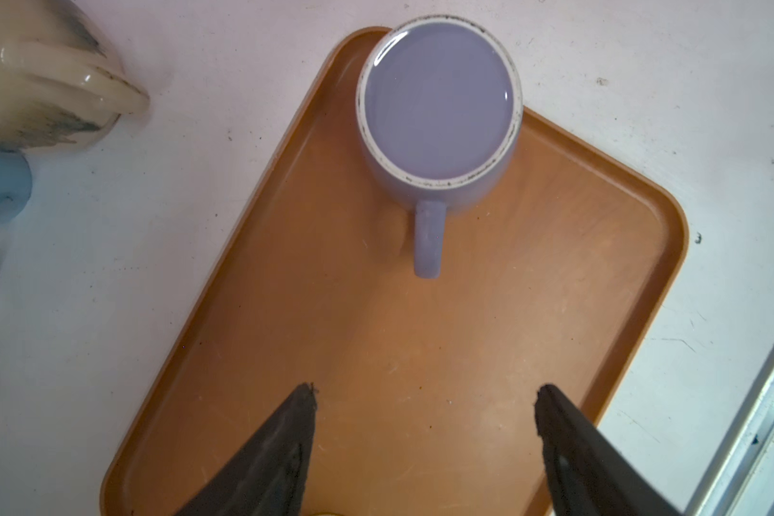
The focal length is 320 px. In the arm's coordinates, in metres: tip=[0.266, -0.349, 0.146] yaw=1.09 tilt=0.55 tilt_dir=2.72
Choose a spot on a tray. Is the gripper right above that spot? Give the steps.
Tray: at (411, 330)
Where the gripper would land: (431, 317)
Error right in the picture ≈ -0.014 m
Error up in the picture ≈ -0.008 m
Picture right, in the arm's axes = (cos(yaw), sin(yaw)) = (cos(1.09), sin(1.09)) = (0.462, 0.887)
Picture up, in the arm's axes = (-sin(yaw), cos(yaw)) = (-0.887, 0.462)
Move = error right · picture right + error up · picture up = -0.014 · (0.462, 0.887) + (-0.008) · (-0.887, 0.462) = (0.001, -0.016) m
Goal = tip + move = (0.266, -0.349) + (0.001, -0.016) = (0.267, -0.365) m
Distance to move = √(0.001² + (-0.016)²) = 0.016 m
Lined up (within 0.02 m)? 0.016 < 0.02, so yes
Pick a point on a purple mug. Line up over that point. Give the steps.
Purple mug: at (439, 106)
Where the gripper would land: (431, 317)
Error right in the picture ≈ 0.005 m
Error up in the picture ≈ 0.102 m
Picture right, in the arm's axes = (cos(yaw), sin(yaw)) = (cos(1.09), sin(1.09)) = (0.462, 0.887)
Picture up, in the arm's axes = (-sin(yaw), cos(yaw)) = (-0.887, 0.462)
Move = error right · picture right + error up · picture up = 0.005 · (0.462, 0.887) + 0.102 · (-0.887, 0.462) = (-0.088, 0.052) m
Goal = tip + move = (0.266, -0.349) + (-0.088, 0.052) = (0.178, -0.297) m
Distance to move = √((-0.088)² + 0.052²) = 0.102 m
Lined up already (within 0.02 m)? 0.102 ≥ 0.02, so no
